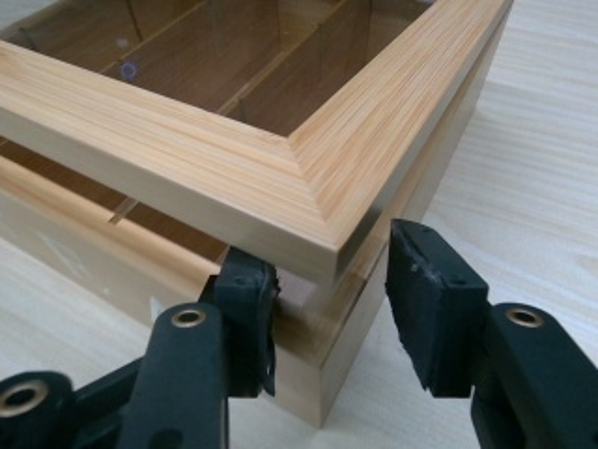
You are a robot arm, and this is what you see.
> Figure out whether the surface at (550, 171) or the surface at (462, 309) is nearer the camera.
surface at (462, 309)
> checking depth order, the surface at (283, 343) or the surface at (316, 60) nearer the camera?
surface at (283, 343)
> What depth would a depth sensor at the camera report for the surface at (395, 161), in cm?
8.6
> Which one is less deep in the scene, the surface at (264, 217) or the surface at (387, 320)?
surface at (264, 217)
